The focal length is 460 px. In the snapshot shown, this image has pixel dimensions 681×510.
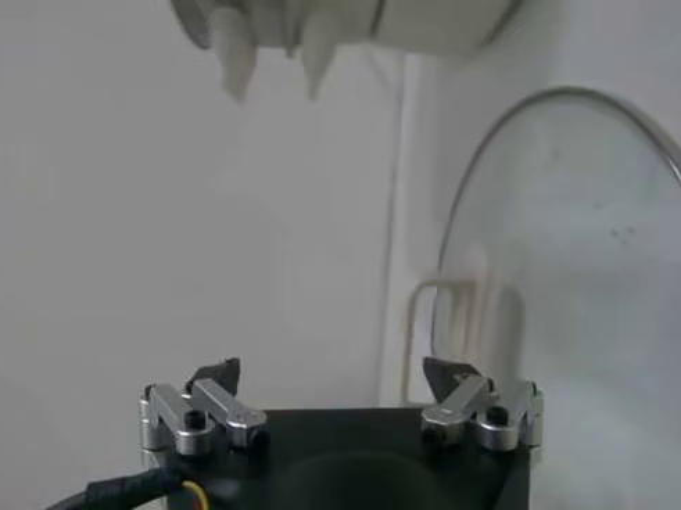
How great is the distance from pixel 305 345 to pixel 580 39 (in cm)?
52.0

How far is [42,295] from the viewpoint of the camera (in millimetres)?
619

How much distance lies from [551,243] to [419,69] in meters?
0.344

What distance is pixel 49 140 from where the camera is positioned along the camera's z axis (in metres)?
0.604

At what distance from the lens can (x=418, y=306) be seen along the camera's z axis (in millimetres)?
495

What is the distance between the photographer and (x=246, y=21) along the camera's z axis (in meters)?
0.291

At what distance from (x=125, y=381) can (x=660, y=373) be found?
2.138 ft

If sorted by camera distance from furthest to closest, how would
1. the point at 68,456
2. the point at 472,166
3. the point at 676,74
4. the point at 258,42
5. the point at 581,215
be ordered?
the point at 68,456 > the point at 472,166 > the point at 258,42 > the point at 581,215 > the point at 676,74

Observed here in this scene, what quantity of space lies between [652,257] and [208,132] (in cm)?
55.9

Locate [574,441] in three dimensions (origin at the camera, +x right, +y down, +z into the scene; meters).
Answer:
(0.111, 0.089, 0.224)

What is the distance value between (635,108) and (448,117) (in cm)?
23.8

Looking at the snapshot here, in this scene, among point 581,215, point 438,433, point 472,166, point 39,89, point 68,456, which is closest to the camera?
point 438,433

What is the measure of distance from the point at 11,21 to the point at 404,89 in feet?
1.774

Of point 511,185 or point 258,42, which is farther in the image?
point 258,42

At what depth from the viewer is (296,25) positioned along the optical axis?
28.8 cm

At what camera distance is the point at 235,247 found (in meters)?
0.641

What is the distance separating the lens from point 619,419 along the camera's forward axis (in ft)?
0.648

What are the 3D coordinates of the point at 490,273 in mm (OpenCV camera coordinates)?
(100, 13, 316)

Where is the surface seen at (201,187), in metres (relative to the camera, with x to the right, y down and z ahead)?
(-0.195, -0.094, 0.628)

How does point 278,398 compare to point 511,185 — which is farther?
point 278,398

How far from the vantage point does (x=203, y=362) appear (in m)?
0.652

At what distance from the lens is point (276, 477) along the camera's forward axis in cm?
13.4
